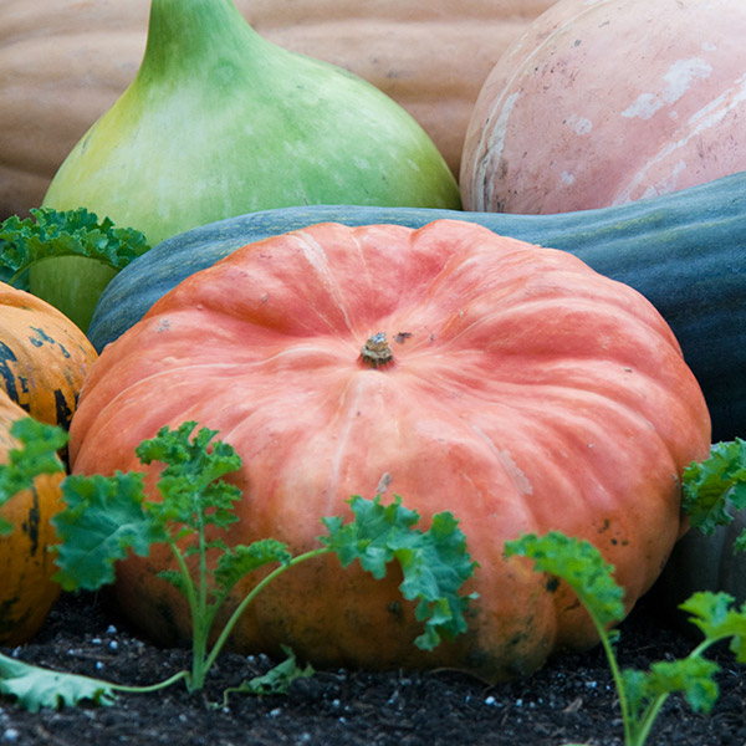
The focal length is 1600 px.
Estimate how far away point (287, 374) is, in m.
0.959
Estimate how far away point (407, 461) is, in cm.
87.8
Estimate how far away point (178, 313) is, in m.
1.027
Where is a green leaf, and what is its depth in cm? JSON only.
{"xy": [414, 557], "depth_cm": 81.6}
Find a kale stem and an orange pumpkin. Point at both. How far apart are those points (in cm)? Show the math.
Kale stem: at (255, 594), depth ≈ 85.8 cm
Orange pumpkin: at (408, 424), depth ≈ 89.8 cm
Offset in the image plane ≈ 12.2 cm
Depth offset = 89.8 − 85.8 = 4.0 cm
Straight-line distance = √(offset in the image plane² + depth offset²) = √(12.2² + 4.0²) = 12.8 cm
